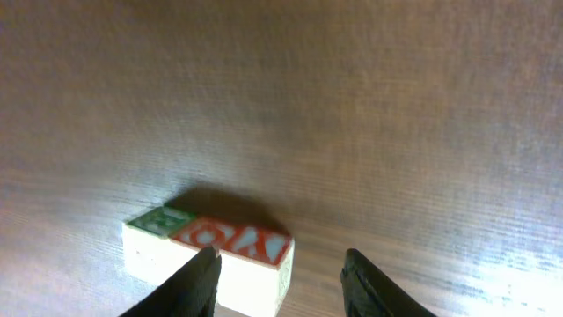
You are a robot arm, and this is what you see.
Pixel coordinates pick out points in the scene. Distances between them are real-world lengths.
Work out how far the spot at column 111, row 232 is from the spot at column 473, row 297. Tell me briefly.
0.223 metres or so.
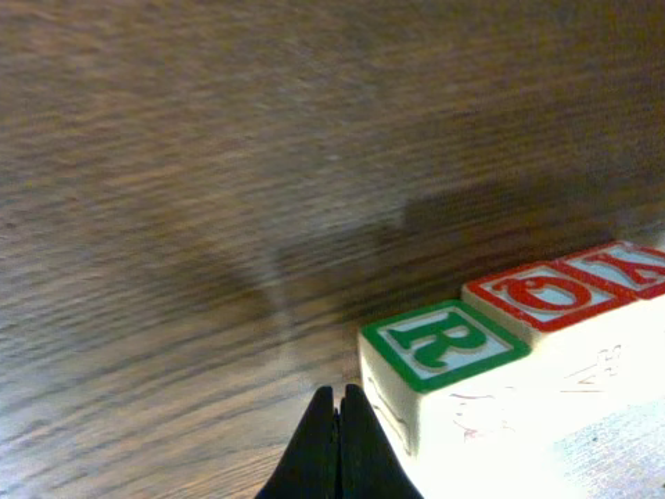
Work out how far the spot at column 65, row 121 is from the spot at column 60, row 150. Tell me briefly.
0.005 metres or so.
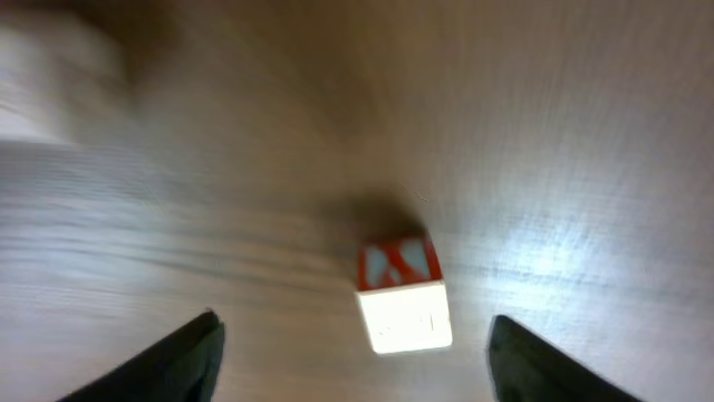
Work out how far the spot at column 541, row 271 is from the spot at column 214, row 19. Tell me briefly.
0.160 metres or so.
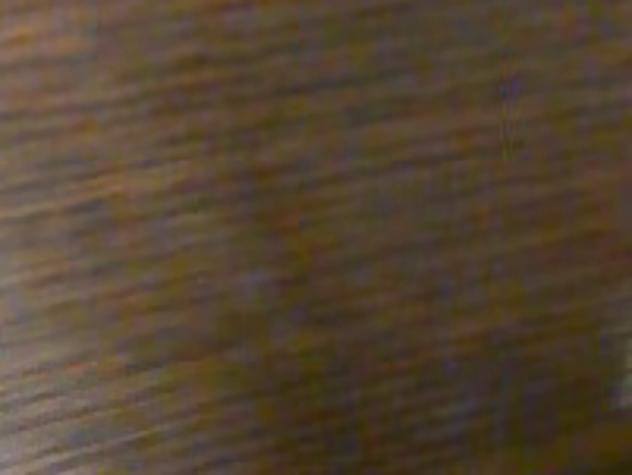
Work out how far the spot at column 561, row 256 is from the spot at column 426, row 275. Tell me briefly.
0.012 metres or so.
